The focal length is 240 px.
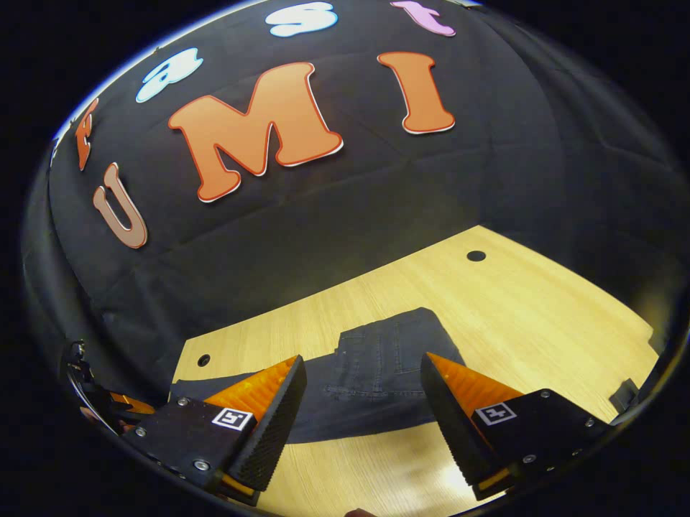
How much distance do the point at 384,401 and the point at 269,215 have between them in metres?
0.487

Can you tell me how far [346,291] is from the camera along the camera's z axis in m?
0.631

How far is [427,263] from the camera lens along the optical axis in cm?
61.0

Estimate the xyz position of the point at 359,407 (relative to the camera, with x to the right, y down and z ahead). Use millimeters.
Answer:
(21, 275, 301)

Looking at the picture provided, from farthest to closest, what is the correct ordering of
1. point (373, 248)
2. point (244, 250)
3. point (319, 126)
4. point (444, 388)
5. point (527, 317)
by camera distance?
1. point (373, 248)
2. point (244, 250)
3. point (319, 126)
4. point (527, 317)
5. point (444, 388)

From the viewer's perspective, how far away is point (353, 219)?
56.1 cm

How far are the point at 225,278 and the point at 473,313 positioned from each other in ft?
2.032

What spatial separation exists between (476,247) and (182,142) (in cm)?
82.8

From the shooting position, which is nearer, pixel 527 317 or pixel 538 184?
pixel 527 317

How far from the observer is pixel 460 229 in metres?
0.664

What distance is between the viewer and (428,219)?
24.12 inches

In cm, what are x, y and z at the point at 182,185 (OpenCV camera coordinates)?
(-37.7, -19.3, 40.8)

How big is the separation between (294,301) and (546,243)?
3.309ft

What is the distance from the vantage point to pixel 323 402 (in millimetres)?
329

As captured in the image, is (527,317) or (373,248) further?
(373,248)

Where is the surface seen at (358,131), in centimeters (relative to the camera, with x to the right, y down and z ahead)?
(2.6, -31.8, 43.4)

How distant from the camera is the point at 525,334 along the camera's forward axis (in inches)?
12.09

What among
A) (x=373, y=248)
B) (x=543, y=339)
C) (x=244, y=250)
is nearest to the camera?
(x=543, y=339)

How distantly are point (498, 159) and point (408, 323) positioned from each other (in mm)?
623

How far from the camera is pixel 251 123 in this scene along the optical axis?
0.371 metres

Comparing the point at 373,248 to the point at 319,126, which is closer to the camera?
the point at 319,126

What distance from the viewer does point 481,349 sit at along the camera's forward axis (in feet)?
1.084

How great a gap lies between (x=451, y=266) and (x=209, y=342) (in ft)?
2.582
